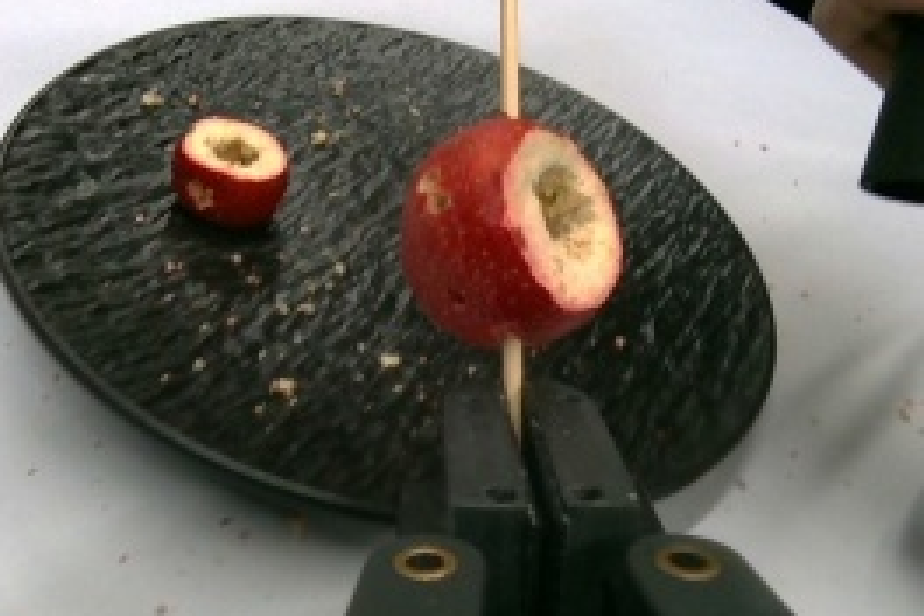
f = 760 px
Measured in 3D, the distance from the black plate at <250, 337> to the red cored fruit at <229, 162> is 1.9 inches.
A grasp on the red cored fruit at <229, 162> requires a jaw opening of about 1.1 inches.
